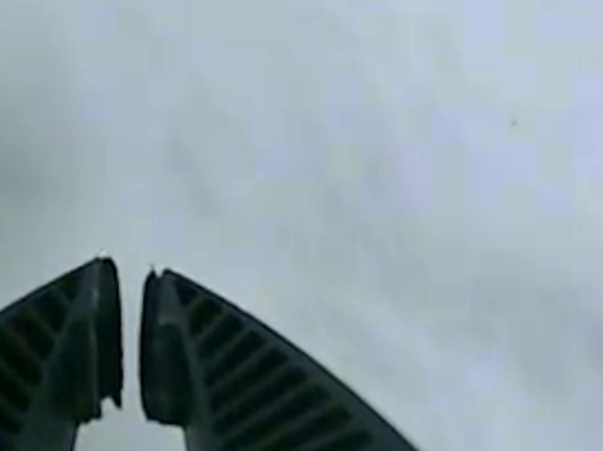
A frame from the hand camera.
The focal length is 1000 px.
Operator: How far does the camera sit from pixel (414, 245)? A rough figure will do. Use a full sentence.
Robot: From the lens, pixel (414, 245) is about 17 centimeters away.
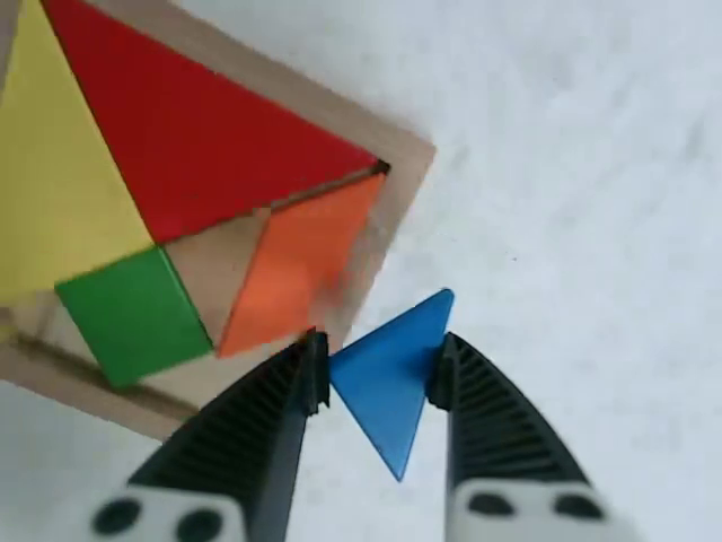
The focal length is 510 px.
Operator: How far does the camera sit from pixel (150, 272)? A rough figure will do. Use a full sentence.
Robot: From the lens, pixel (150, 272) is about 16 centimeters away.
